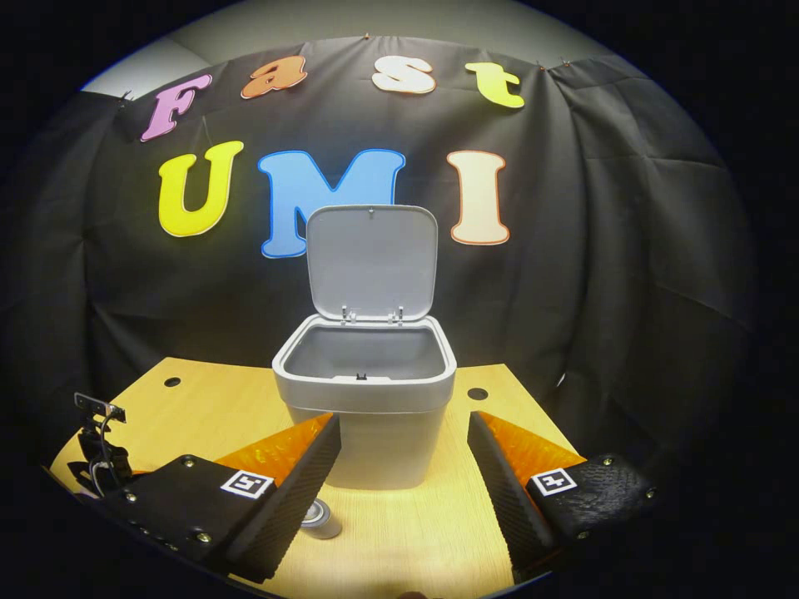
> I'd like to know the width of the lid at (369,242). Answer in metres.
0.197 metres.
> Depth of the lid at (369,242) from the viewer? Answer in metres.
0.381 metres.
